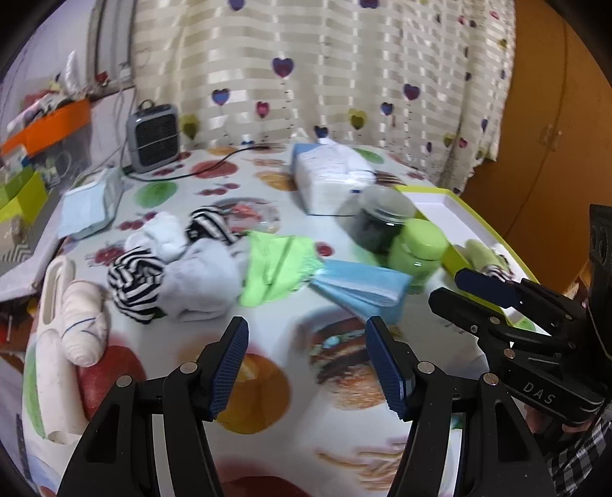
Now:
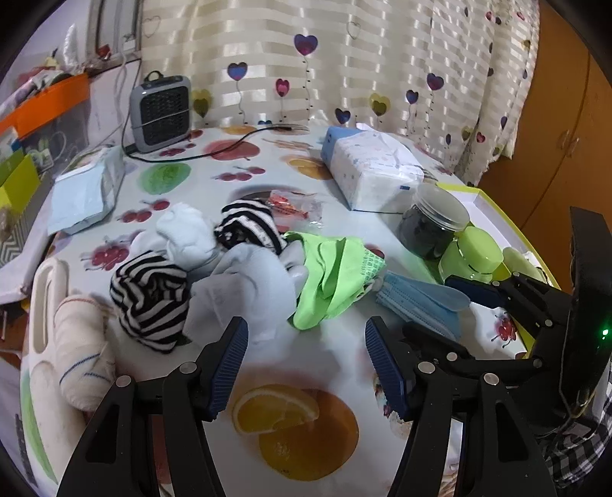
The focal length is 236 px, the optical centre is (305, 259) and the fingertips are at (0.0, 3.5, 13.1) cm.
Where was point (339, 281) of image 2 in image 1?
[282, 270]
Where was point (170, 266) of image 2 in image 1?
[152, 257]
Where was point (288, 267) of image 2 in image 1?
[234, 254]
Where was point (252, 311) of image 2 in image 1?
[206, 289]
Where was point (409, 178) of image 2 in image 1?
[359, 182]
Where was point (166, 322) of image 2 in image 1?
[148, 299]
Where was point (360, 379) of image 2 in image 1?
[298, 351]
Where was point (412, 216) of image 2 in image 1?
[359, 215]
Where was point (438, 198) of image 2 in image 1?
[383, 196]
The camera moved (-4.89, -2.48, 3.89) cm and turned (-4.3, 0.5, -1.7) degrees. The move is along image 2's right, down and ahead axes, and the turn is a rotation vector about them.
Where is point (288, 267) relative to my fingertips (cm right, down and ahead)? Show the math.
Same point in image 1: (234, 254)
Lens distortion: small
Corrected for the turn = (234, 254) rotated by (4.3, -0.5, 1.7) degrees = (232, 234)
Disparity in x = 232 - 288 = -56 px
Pixels from centre = 232 - 305 = -73 px
Depth = (focal length × move right - pixels from centre × move ahead) / disparity = (236 × (-4.89) - (-73) × 3.89) / (-56) = (-1154.04 - (-283.97)) / (-56) = -870.07 / (-56) = 15.5 cm
Right of the camera = (x - centre x) × depth / focal length = (288 - 305) × 15.5 / 236 = -1.1 cm
Down from the camera = (y - centre y) × depth / focal length = (267 - 259) × 15.5 / 236 = 0.5 cm
From the fingertips = (right, down, depth) - fingertips = (-1.1, 0.5, 15.5) - (0.0, 3.5, 13.1) = (-1.1, -3.0, 2.4) cm
If I closed now, would that point be between the fingertips? no
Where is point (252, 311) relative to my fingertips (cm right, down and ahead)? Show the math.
Same point in image 1: (206, 289)
Lens distortion: too large to triangulate
Depth by eye ≈ 13.1 cm
Right of the camera = (x - centre x) × depth / focal length = (252 - 305) × 13.1 / 236 = -2.9 cm
Down from the camera = (y - centre y) × depth / focal length = (311 - 259) × 13.1 / 236 = 2.9 cm
From the fingertips = (right, down, depth) - fingertips = (-2.9, 2.9, 13.1) - (0.0, 3.5, 13.1) = (-2.9, -0.6, 0.0) cm
If I closed now, would that point be between the fingertips? maybe
